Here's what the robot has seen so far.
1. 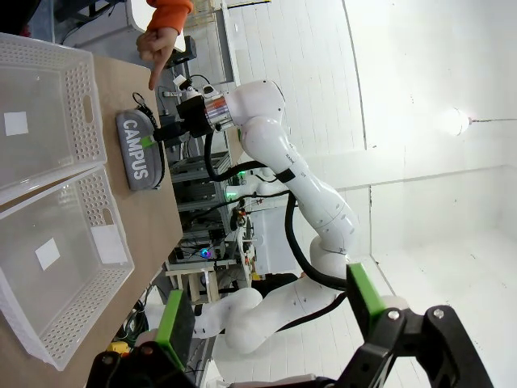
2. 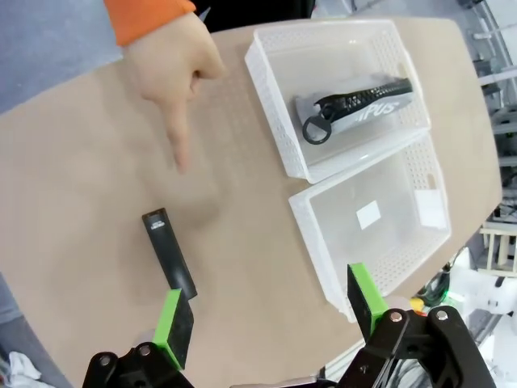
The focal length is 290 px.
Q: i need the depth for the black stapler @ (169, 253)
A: ~1.1 ft
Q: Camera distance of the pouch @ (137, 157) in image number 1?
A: ~2.2 ft
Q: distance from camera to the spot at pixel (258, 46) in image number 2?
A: ~1.1 ft
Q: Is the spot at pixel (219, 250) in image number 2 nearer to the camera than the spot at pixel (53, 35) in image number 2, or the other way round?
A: The spot at pixel (219, 250) in image number 2
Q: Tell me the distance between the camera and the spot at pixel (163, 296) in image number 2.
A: ~1.2 ft
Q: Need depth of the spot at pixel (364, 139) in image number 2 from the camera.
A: ~1.6 ft
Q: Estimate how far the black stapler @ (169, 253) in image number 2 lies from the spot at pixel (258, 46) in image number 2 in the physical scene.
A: ~0.9 ft
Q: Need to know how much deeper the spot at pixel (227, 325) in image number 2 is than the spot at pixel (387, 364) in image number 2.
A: ~1.1 ft
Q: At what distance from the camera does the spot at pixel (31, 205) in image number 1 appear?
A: ~1.2 ft
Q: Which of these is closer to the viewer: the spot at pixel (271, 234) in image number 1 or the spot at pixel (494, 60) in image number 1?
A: The spot at pixel (271, 234) in image number 1
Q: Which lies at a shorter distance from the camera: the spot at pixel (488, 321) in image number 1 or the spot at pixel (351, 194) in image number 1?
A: The spot at pixel (488, 321) in image number 1
